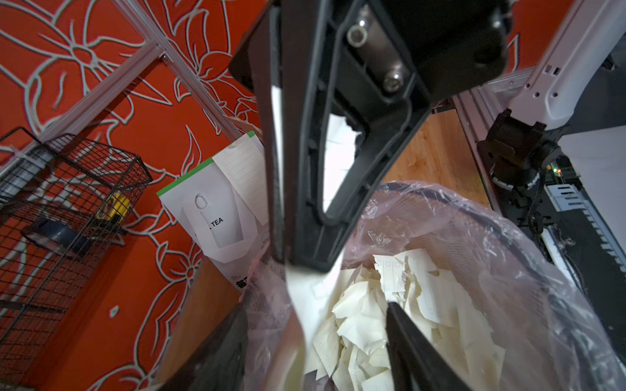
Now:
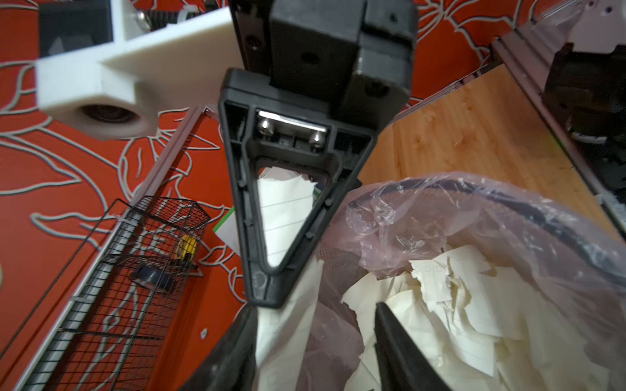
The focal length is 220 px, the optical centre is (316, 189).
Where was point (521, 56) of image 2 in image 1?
[468, 107]
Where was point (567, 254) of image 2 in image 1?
[512, 259]
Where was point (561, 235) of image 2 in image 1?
[510, 245]
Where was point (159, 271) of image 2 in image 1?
[71, 229]
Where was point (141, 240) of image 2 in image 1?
[47, 187]
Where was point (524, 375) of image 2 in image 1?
[450, 353]
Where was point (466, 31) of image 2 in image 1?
hidden
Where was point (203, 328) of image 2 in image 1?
[114, 306]
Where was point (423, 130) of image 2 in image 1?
hidden
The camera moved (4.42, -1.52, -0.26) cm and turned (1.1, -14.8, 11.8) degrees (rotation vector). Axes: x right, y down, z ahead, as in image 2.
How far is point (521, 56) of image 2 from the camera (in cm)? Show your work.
In image 1: (468, 107)
Lens distortion: small, but non-square pixels can throw off triangulation
Depth ≈ 45.7 cm
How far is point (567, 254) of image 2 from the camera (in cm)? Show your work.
In image 1: (512, 259)
Lens distortion: small
Without the rotation = (512, 259) rotated by (-1.1, 14.8, -11.8) degrees = (667, 226)
Parallax in x = 667 - 567 = 100 px
Pixels from centre = 667 - 316 = 351 px
Depth = (focal length * move right - pixels from centre * move ahead) / parallax = (220 * 4.42 - 351 * (-0.26)) / 100 = (972.4 - (-91.26)) / 100 = 1063.66 / 100 = 10.6 cm
